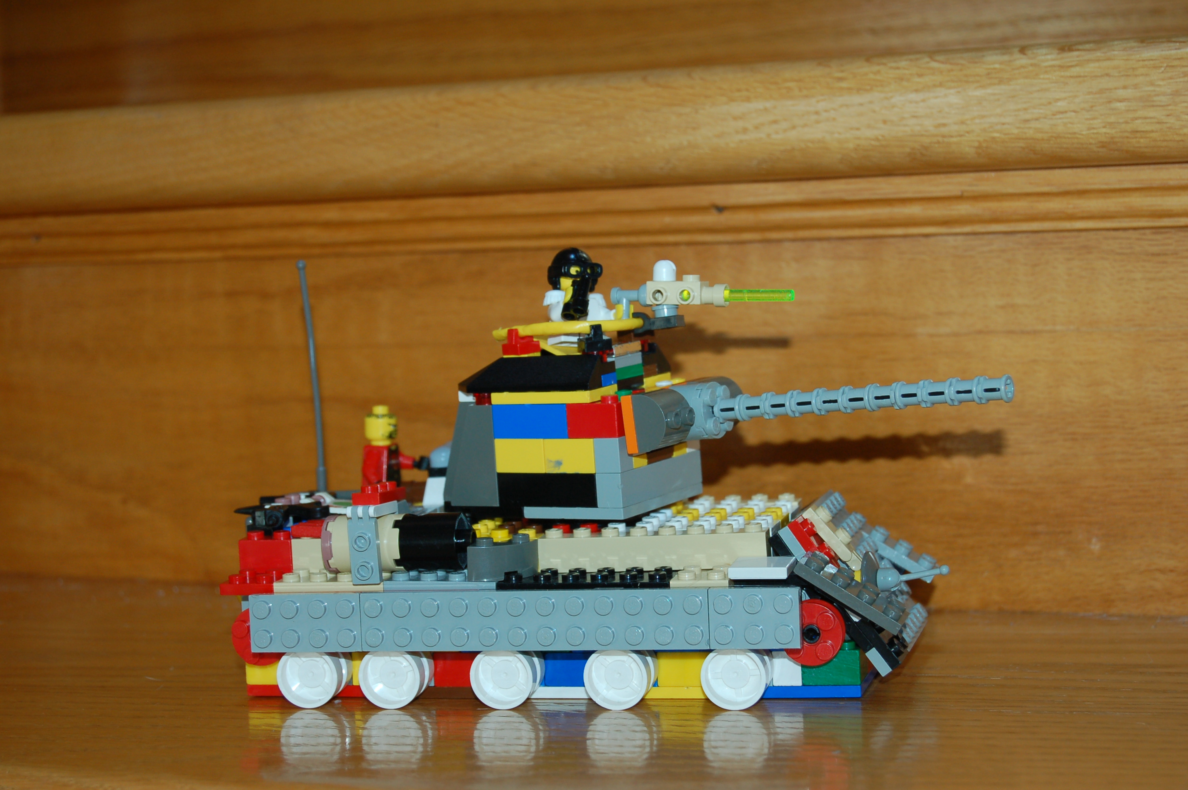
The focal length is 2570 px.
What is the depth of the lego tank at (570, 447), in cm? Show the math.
Opposite edges: (241, 566), (948, 566)
Actual span ~ 20.1 cm
Span in the image = 948 - 241 = 707 px
Distance = focal length * actual span / span in the image = 2570 * 20.1 / 707 = 73.1 cm
